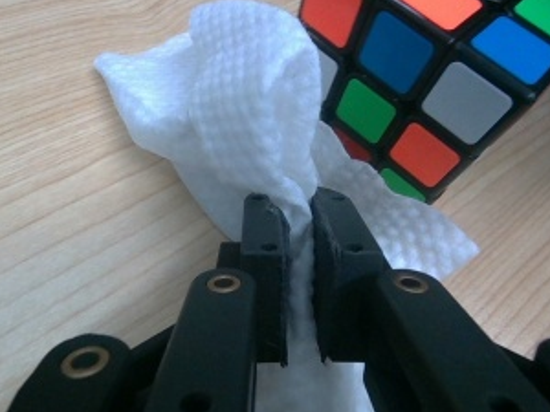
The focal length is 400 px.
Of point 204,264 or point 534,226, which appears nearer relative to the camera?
point 204,264

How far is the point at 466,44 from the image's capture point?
0.271 feet

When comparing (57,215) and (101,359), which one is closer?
(101,359)

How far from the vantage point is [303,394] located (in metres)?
0.080

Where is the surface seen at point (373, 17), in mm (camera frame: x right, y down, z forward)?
(22, -43, 92)

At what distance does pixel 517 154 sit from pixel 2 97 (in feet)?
0.578

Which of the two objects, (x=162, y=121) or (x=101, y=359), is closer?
(x=101, y=359)

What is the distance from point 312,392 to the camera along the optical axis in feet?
0.262

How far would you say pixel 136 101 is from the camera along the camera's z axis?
102mm

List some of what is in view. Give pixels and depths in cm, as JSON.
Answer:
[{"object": "wet wipe", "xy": [253, 107], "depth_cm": 7.0}]

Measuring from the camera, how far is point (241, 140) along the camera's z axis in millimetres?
73

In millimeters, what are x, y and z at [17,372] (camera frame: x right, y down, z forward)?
(-60, 39, 89)

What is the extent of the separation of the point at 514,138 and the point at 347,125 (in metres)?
0.079

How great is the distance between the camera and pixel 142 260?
0.106m

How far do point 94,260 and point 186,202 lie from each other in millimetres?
30

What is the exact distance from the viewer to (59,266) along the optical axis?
0.102m

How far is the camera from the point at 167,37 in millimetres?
144

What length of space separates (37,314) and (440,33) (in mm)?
113
